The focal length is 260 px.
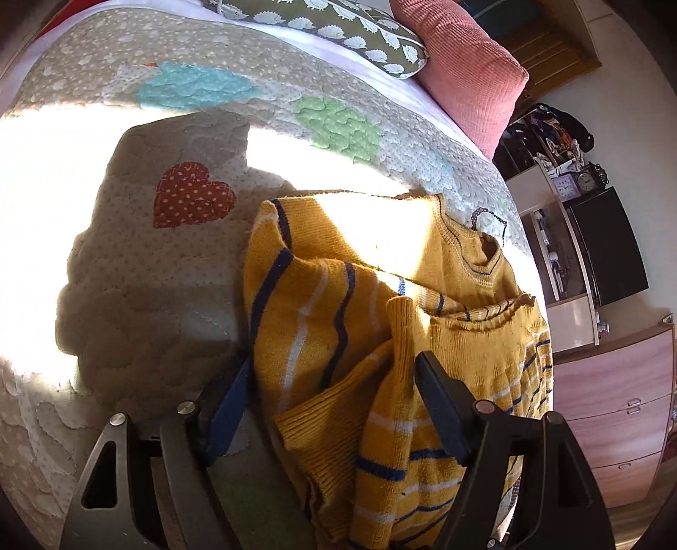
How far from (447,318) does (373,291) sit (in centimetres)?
6.7

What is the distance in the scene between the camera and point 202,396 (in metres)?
0.075

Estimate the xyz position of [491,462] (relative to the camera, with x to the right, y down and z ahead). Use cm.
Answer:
(4.0, 4.6, 4.6)

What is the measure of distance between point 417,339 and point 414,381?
19 millimetres

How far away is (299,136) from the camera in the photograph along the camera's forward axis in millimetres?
169

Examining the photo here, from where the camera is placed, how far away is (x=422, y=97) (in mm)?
416

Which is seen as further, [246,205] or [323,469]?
[246,205]

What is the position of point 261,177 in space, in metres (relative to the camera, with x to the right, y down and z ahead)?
(-0.045, -0.064, 0.142)

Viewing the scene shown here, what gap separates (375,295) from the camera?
13.4 centimetres

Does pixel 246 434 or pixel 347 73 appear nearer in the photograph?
pixel 246 434

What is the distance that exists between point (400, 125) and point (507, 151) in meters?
2.071

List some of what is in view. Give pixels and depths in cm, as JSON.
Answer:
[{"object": "quilt", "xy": [126, 261], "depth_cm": 8.8}, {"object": "yellow striped sweater", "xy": [339, 305], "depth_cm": 12.3}]

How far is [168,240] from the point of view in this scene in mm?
102

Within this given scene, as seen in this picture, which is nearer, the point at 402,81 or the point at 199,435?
the point at 199,435

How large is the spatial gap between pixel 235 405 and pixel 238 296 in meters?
0.052

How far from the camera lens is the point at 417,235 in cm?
19.5

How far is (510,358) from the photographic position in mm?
207

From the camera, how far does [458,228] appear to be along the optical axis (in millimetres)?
259
